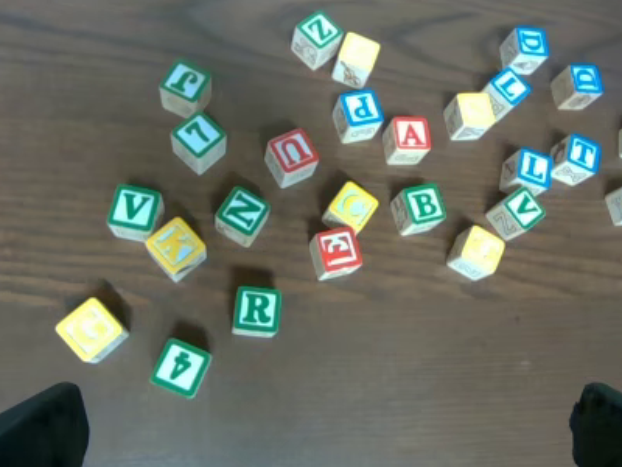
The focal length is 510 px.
Which half of the picture (left or right) would you mask so that the yellow-topped cube at (92, 332) stays visible?
a) right b) left
a
Hand placement for shoving the green-framed cube at (132, 215) toward the gripper: right or left side of it, from the camera's view?
a) left b) right
a
If this image were rotated 180 degrees, which side of the yellow-topped cube at (92, 332) would the gripper be on, right or left?
a) left b) right
a
Panning which way, right or left, would be a mistake if you want the green-framed cube at (132, 215) centred in the shot?
a) left b) right
b
Rotate this image 180 degrees: would the yellow-topped cube at (92, 332) then appear higher than the green-framed cube at (132, 215)?
a) yes b) no
a
